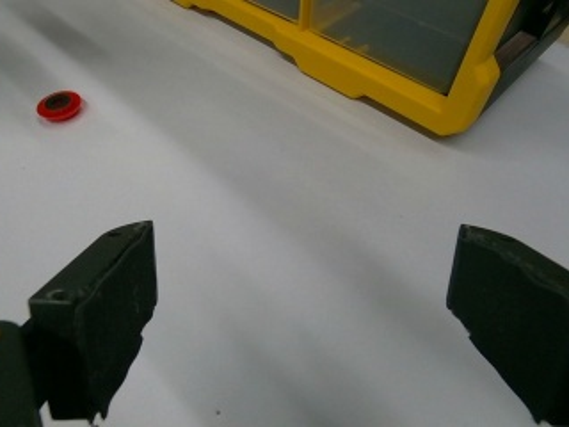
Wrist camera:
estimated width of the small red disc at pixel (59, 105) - 3cm
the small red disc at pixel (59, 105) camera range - 27cm
